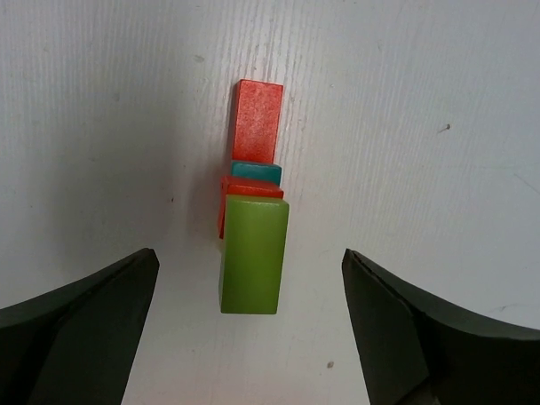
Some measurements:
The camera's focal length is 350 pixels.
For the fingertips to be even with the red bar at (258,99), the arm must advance 9.7cm.
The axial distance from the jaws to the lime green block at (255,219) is 0.6cm.
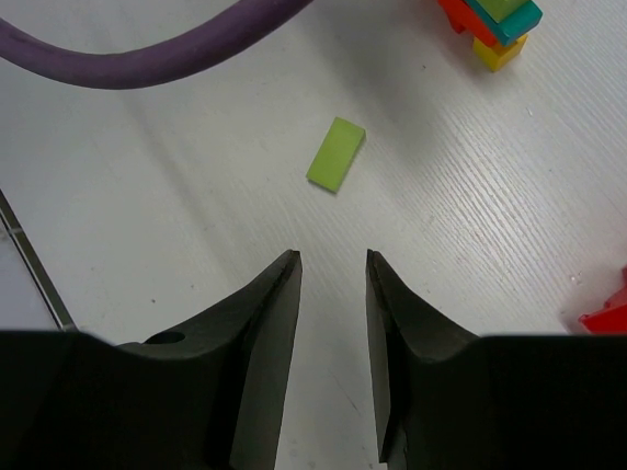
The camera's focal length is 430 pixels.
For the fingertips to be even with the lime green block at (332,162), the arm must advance 14.5cm.
